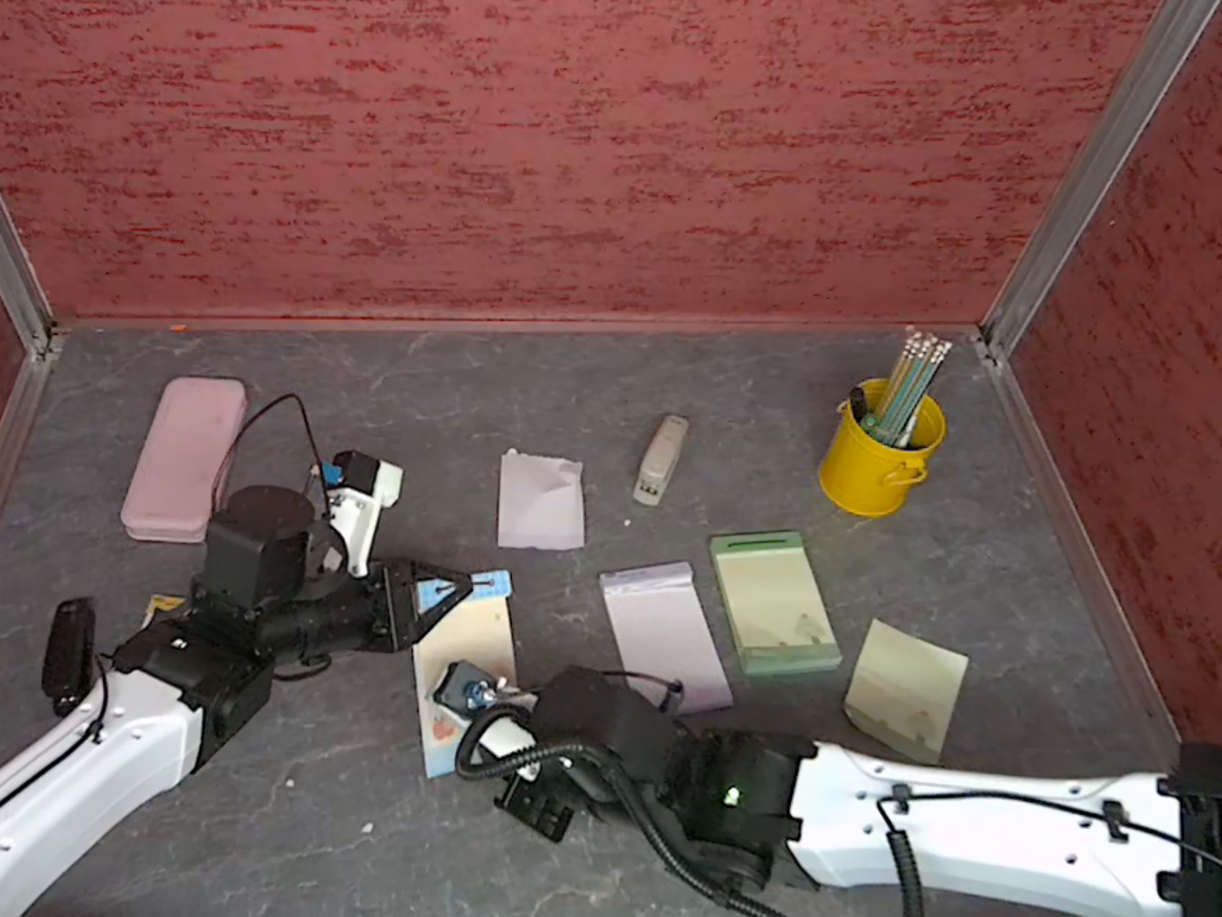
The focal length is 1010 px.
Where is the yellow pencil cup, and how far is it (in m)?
(864, 475), 1.018 m
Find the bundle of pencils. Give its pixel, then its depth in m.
(918, 358), 0.979 m
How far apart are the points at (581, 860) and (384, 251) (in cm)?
68.6
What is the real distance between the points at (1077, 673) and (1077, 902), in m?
0.561
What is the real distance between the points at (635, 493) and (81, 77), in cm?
70.7
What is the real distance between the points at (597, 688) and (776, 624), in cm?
43.1
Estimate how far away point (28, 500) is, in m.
1.072
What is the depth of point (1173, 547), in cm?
97.3
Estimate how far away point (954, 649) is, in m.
0.968
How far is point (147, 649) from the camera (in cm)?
61.6
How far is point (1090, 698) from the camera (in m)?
0.942
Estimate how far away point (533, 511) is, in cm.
105.7
